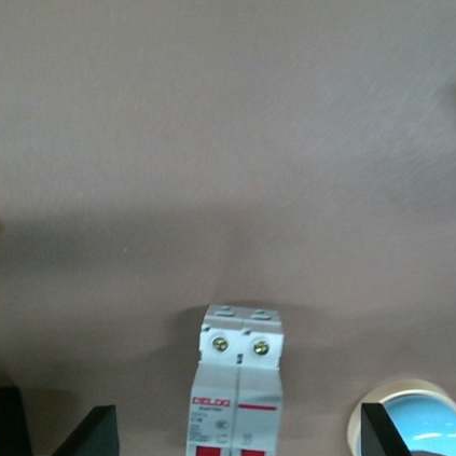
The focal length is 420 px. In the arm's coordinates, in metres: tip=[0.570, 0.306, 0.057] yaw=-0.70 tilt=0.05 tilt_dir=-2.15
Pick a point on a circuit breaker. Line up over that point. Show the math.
Circuit breaker: pixel (235, 416)
Where the gripper would land: (239, 412)
Error right in the image ≈ -0.002 m
Error up in the image ≈ -0.001 m
Image right, in the arm's axes = (cos(yaw), sin(yaw)) = (cos(-0.70), sin(-0.70)) = (0.765, -0.644)
Image up, in the arm's axes = (-sin(yaw), cos(yaw)) = (0.644, 0.765)
Move = error right × image right + error up × image up = -0.002 × (0.765, -0.644) + (-0.001) × (0.644, 0.765) = (-0.002, 0.001) m
Target = tip + move = (0.570, 0.306) + (-0.002, 0.001) = (0.568, 0.307) m
Distance to move = √((-0.002)² + 0.001²) = 0.002 m
Already lined up (within 0.02 m)? 0.002 < 0.02, so yes
